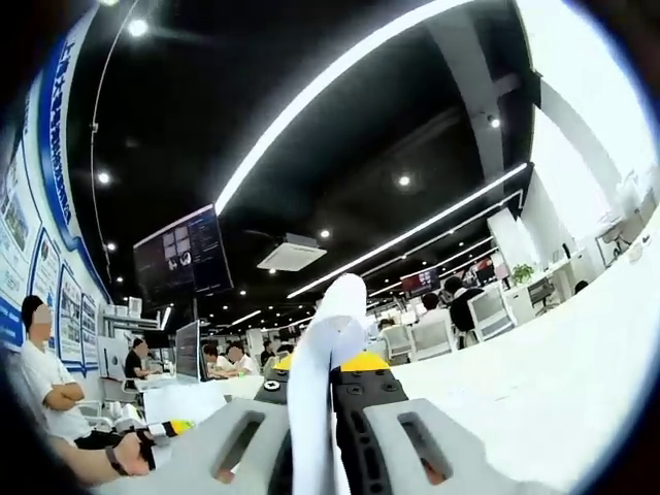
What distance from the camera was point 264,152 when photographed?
1717mm

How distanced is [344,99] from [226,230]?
2.517m

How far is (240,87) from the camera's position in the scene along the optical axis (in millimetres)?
1450

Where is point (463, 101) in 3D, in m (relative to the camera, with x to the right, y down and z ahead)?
(1.559, -1.742, 1.734)

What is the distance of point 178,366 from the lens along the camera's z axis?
71.2 centimetres

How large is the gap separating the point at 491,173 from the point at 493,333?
9.650 ft

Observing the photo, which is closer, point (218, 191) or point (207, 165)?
point (207, 165)

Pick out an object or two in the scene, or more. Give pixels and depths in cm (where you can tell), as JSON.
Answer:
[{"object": "white sheet", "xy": [186, 402], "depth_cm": 30.3}, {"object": "papers", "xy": [325, 361]}, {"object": "white table", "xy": [536, 382]}]

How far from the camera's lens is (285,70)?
4.685 ft

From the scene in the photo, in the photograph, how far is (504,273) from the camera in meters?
4.048

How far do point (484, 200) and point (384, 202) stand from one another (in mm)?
2691

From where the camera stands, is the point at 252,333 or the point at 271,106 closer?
the point at 271,106

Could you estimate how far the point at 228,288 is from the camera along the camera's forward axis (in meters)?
0.782

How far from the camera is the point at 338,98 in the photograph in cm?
172.7

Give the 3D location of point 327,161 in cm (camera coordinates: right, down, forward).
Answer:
(-3.4, -106.8, 246.1)

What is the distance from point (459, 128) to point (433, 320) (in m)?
2.417

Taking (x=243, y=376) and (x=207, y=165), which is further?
(x=207, y=165)

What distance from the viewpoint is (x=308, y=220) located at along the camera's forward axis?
3414 millimetres
